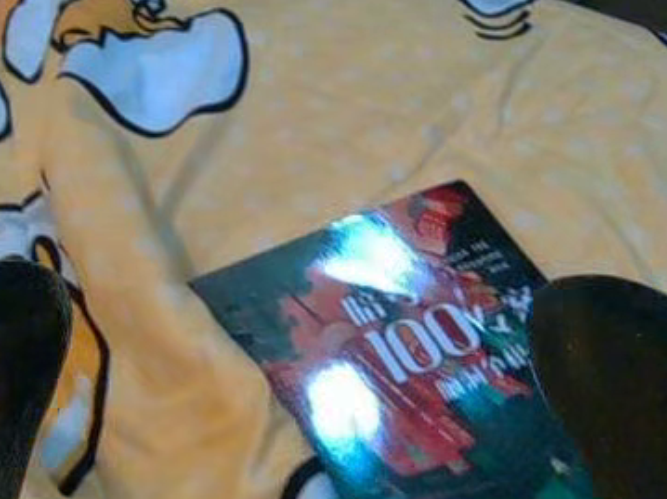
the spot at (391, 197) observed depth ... 36 centimetres
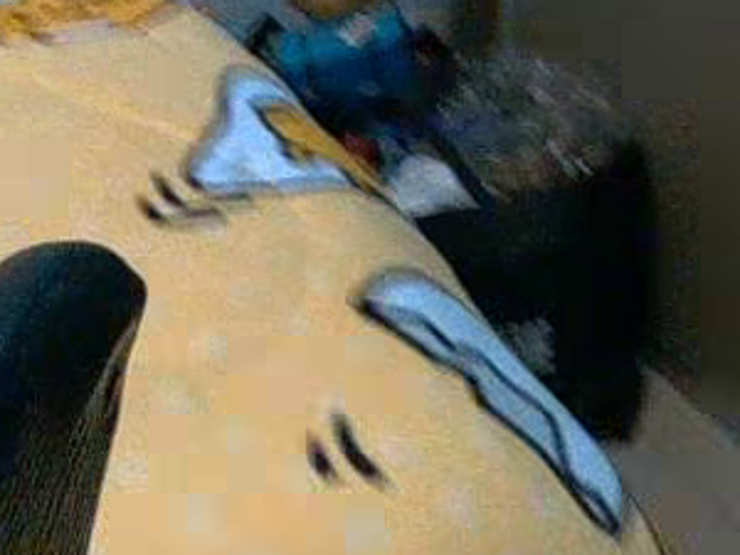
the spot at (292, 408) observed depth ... 31 centimetres
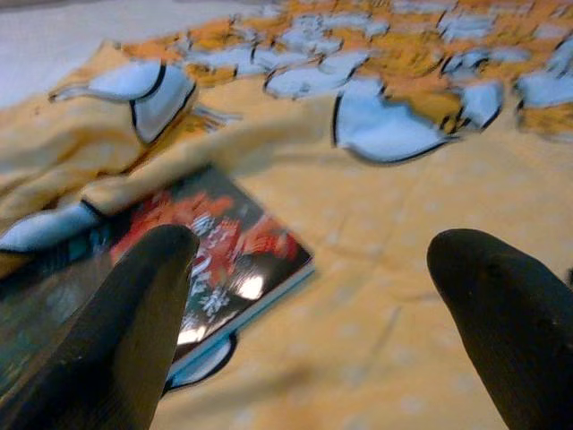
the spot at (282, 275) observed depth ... 23 centimetres
